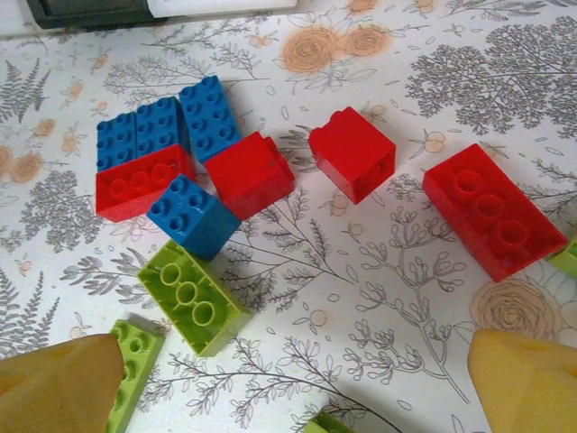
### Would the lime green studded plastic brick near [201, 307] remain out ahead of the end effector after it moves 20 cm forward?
no

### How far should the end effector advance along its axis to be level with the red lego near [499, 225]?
about 7.9 cm

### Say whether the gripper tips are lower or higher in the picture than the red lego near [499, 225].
lower

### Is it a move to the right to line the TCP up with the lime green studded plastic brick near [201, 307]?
no

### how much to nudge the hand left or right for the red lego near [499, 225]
right: 9.9 cm

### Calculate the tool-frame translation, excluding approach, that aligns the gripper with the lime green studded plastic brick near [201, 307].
left: 5.0 cm, down: 5.5 cm

